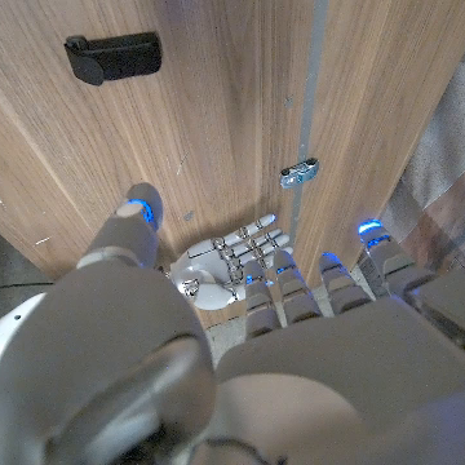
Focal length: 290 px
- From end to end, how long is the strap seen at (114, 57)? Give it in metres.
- I'd put the strap seen at (114, 57) at 0.09 metres.
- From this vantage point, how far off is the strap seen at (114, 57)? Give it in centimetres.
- It's 27 centimetres away.
